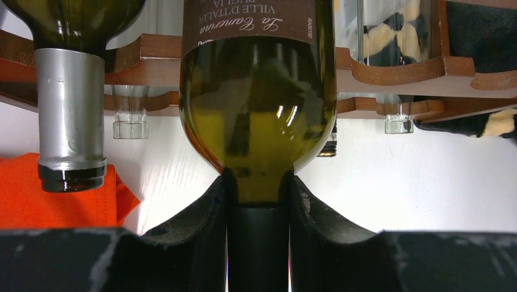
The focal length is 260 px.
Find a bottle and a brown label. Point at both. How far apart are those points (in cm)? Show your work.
Bottle: pixel (257, 83), depth ≈ 10.1 cm
Brown label: pixel (217, 19), depth ≈ 10.1 cm
Gap in the image plane ≈ 2.9 cm
Depth gap = 10.1 − 10.1 = 0.0 cm
Total distance = √(gap in the image plane² + depth gap²) = √(2.9² + 0.0²) = 2.9 cm
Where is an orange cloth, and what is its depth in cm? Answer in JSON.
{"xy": [33, 208], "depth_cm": 19.3}
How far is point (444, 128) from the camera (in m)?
0.343
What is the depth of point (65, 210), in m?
0.200
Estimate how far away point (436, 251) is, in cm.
3.3
